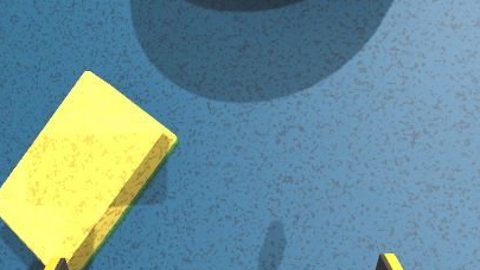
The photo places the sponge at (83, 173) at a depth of 219mm.
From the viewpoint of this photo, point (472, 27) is 219mm away.
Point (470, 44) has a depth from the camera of 217mm.
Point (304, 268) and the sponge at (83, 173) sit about 143mm from each other.
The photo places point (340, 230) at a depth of 208mm.
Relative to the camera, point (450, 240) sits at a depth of 195mm.
